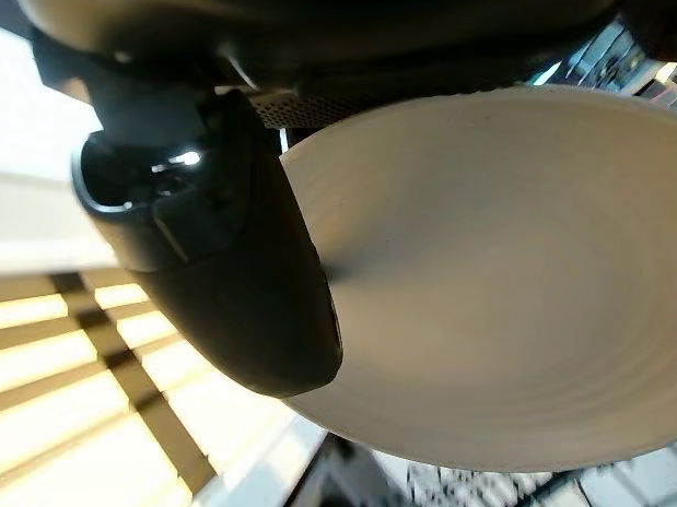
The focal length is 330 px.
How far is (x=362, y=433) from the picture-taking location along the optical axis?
0.177 m

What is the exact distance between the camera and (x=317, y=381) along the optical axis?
10.0 cm

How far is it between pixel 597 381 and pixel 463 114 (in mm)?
129

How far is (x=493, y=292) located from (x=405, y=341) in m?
0.046

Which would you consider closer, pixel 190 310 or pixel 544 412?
pixel 190 310

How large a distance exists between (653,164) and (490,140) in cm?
4.3

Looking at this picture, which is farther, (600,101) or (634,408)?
(634,408)

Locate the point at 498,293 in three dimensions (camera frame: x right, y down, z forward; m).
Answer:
(0.062, 0.016, 0.130)

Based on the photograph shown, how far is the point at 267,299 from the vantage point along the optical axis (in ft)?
0.239

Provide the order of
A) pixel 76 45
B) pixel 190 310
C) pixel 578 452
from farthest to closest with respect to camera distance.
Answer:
pixel 578 452 → pixel 190 310 → pixel 76 45

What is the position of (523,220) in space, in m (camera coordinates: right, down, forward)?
(0.061, -0.011, 0.110)

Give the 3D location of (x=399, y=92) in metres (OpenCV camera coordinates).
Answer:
(0.013, -0.033, 0.070)

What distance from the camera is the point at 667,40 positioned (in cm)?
8.1

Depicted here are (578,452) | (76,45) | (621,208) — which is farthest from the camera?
(578,452)

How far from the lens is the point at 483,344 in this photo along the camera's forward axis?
0.145 m

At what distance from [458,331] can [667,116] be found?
97 millimetres

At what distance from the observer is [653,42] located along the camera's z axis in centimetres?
8.2

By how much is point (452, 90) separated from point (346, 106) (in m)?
0.026

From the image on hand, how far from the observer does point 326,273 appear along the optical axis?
13.3cm

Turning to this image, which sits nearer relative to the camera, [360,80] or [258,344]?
[360,80]

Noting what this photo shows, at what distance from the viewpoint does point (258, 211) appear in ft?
0.198

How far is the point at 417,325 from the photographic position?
148 mm

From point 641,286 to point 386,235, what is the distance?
0.088m
